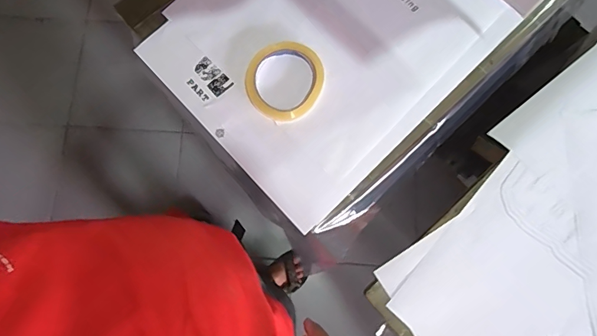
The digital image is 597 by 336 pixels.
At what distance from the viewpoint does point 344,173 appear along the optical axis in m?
0.522

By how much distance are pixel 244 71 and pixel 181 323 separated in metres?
0.325

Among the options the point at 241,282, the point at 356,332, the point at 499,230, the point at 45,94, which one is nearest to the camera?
the point at 241,282

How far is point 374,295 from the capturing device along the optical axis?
509 mm

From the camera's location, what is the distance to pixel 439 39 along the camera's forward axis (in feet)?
1.786

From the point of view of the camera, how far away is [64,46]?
4.892ft

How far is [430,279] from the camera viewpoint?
0.512 meters

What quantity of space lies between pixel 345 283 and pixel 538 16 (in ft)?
3.182

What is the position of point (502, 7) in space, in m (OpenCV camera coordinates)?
(0.268, -0.211, 0.551)

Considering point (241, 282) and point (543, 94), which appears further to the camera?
point (543, 94)

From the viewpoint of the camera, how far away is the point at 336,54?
54.8cm

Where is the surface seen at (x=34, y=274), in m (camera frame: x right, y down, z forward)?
(-0.154, 0.061, 0.252)

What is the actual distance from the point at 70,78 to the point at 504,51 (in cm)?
147.1

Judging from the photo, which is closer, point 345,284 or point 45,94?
point 345,284

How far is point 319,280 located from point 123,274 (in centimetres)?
111.7

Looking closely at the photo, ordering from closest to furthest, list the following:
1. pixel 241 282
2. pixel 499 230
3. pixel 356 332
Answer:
pixel 241 282
pixel 499 230
pixel 356 332

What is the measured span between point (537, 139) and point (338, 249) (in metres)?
0.893

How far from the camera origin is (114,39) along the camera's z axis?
147.1 centimetres

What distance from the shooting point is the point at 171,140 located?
1.444 meters

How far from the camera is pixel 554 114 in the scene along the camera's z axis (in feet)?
1.750

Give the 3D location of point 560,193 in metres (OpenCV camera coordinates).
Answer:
(0.308, 0.028, 0.520)

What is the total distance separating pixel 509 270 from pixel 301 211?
24.8 centimetres

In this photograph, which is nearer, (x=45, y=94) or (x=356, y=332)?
(x=356, y=332)
